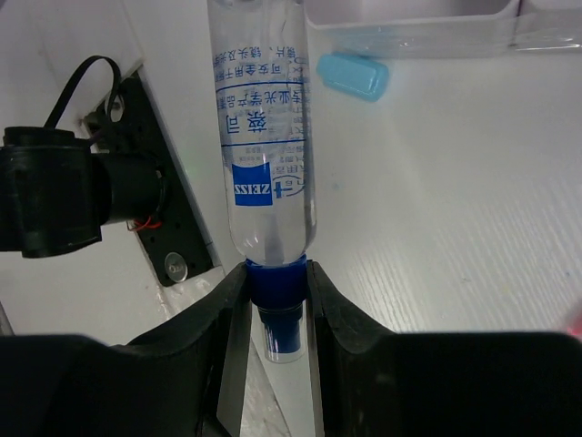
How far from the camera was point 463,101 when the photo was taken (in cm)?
21.2

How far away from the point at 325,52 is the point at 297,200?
0.172m

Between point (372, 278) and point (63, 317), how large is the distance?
1.511ft

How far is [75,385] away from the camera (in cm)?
3.3

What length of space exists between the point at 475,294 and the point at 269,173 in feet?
0.588

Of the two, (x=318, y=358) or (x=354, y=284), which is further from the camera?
(x=354, y=284)

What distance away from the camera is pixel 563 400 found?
30 millimetres

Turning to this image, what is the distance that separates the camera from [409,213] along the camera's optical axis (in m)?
0.239

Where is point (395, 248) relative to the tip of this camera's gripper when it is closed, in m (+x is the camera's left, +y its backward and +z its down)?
(-0.076, -0.099, -0.001)

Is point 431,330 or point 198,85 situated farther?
point 198,85

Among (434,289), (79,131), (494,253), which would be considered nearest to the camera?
(494,253)

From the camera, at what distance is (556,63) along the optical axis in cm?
18.7

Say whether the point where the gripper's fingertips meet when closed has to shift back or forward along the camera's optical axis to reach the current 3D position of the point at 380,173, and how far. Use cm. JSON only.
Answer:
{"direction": "forward", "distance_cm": 9.5}

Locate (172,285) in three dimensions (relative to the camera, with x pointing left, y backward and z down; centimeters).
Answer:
(12.0, -35.8, 6.4)

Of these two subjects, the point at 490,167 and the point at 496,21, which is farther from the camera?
the point at 490,167

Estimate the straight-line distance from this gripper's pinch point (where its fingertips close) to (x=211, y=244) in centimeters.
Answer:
19.6

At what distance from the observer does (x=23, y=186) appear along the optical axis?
222 millimetres

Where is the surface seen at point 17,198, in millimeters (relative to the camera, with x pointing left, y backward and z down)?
(172, -222, -15)

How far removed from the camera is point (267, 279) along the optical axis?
0.127m

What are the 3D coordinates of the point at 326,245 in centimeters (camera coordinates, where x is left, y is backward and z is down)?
(-2.6, -27.4, 1.8)

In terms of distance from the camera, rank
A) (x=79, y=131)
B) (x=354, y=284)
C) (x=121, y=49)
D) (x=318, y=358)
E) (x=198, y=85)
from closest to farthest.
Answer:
1. (x=318, y=358)
2. (x=354, y=284)
3. (x=198, y=85)
4. (x=121, y=49)
5. (x=79, y=131)

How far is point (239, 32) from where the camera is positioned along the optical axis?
0.104 meters

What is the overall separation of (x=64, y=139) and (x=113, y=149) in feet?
0.405

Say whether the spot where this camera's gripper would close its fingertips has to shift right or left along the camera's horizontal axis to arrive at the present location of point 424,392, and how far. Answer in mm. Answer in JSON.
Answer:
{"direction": "right", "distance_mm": 16}

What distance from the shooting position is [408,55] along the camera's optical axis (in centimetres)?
21.3
